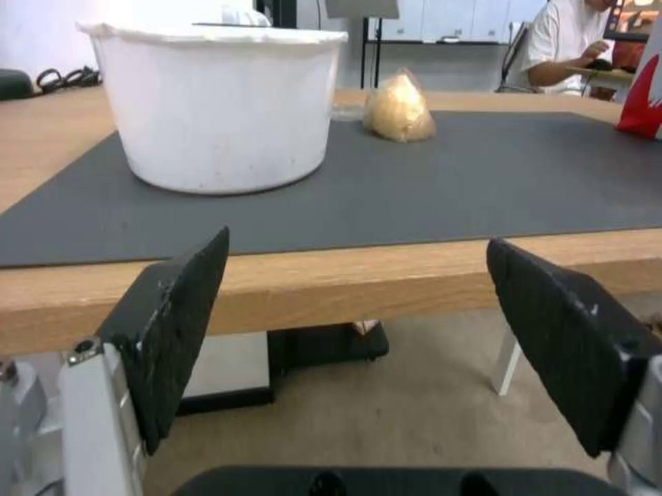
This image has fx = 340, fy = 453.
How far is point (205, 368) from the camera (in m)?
1.058
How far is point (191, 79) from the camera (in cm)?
23.4
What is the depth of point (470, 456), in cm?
101.2
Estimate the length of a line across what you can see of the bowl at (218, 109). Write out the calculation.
Actual size ≈ 18.5 cm
Opposite edges: (111, 105), (330, 114)
Size in pixels = √((330 − 111)² + (114 − 105)²) = 219 px
